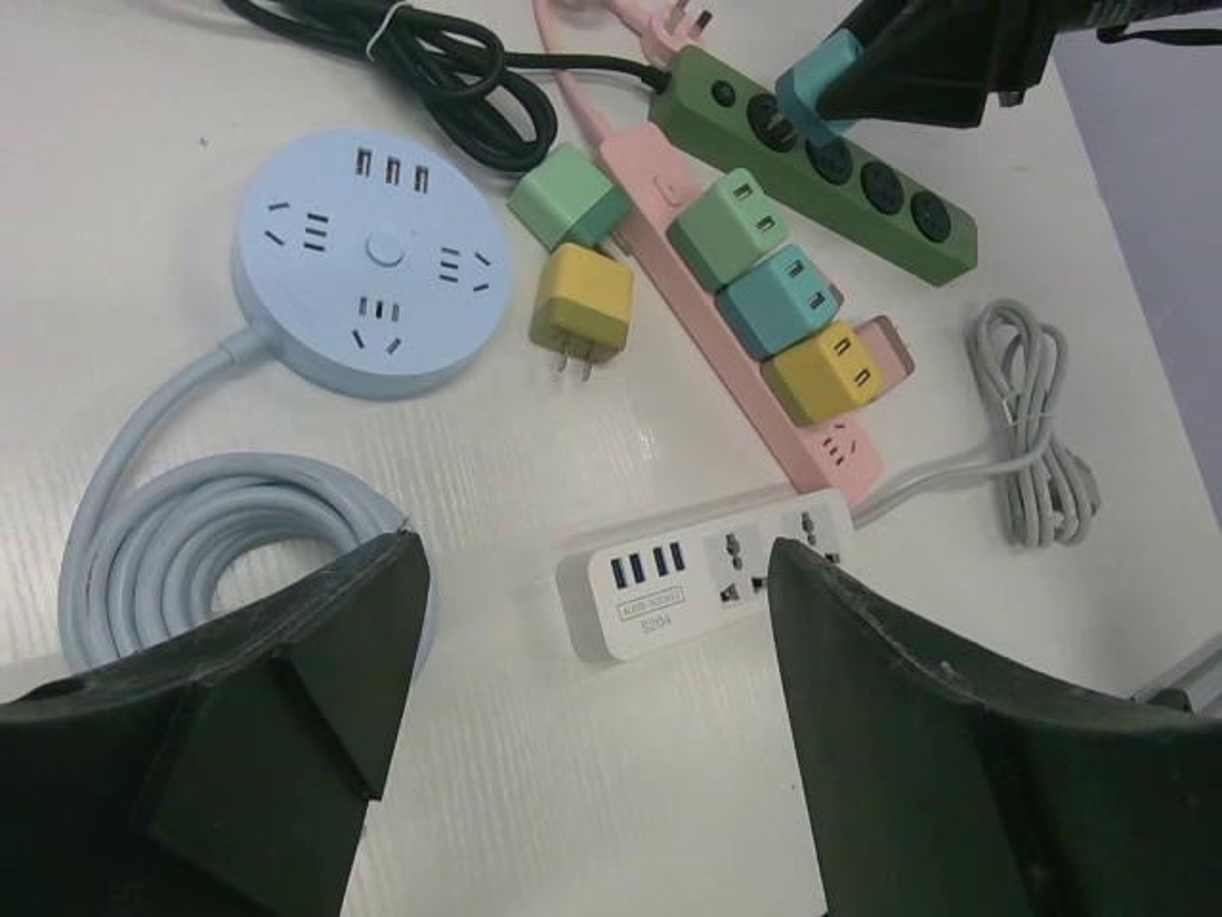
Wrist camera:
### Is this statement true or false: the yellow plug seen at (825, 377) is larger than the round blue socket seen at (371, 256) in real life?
false

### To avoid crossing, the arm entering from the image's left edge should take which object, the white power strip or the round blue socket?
the round blue socket

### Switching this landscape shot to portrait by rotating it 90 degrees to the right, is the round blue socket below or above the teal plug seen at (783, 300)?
above

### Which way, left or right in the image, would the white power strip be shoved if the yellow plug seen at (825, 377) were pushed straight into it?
left

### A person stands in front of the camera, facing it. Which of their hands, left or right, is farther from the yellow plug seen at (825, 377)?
right

